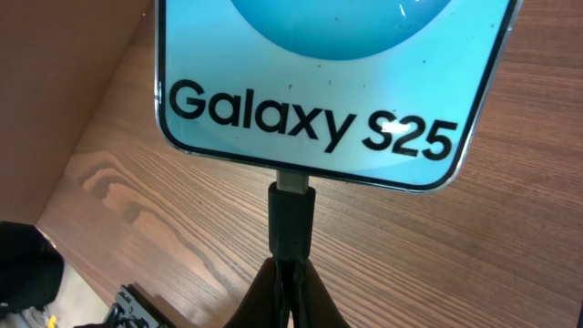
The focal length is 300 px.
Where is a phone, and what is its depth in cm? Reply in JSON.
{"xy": [322, 87], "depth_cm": 6.1}
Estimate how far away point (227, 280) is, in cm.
43.5
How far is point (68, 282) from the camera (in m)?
1.885
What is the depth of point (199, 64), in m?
0.063
